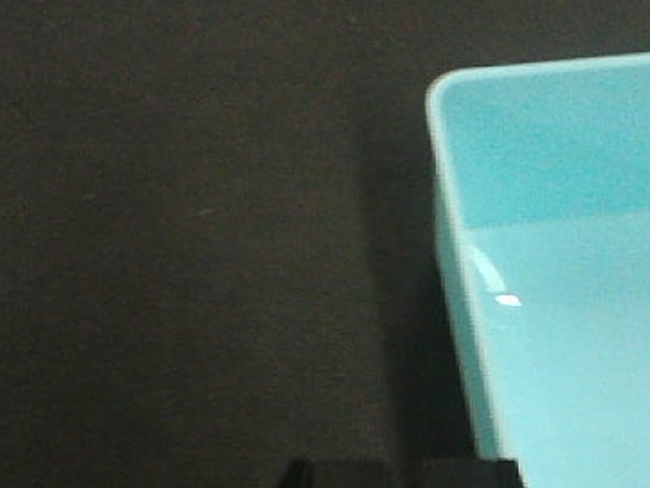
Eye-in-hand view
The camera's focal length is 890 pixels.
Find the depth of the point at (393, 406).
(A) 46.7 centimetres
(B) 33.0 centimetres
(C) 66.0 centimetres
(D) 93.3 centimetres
(B) 33.0 centimetres
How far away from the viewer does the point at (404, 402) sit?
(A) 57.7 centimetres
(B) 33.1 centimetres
(B) 33.1 centimetres
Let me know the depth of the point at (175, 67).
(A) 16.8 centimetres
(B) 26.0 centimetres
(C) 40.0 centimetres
(C) 40.0 centimetres
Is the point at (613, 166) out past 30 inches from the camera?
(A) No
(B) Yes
(A) No
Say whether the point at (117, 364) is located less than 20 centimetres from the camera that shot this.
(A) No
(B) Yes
(A) No
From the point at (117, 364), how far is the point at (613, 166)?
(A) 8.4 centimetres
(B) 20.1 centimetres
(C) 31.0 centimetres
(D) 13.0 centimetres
(B) 20.1 centimetres
